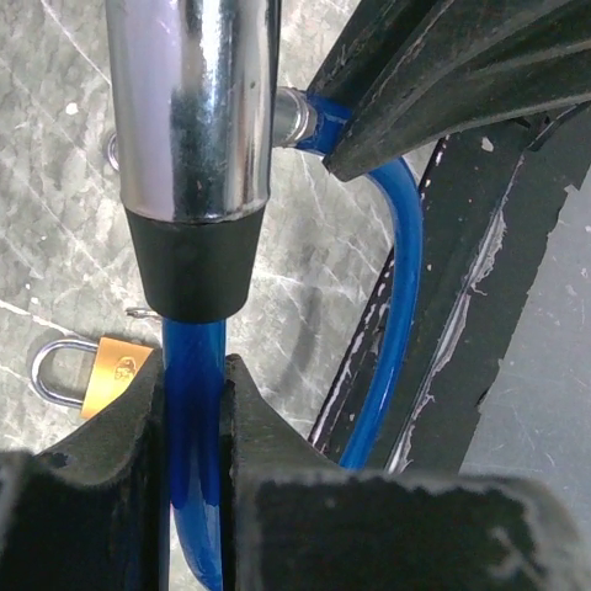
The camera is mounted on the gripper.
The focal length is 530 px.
How far is the padlock laterally from where the fingertips are?
Answer:
The side offset from the fingertips to the padlock works out to 54 millimetres to the left.
How far ahead, along the approach direction, is the padlock from the gripper fingers?
Answer:
Only counting the approach direction, the padlock is forward of the fingertip plane by 82 millimetres.
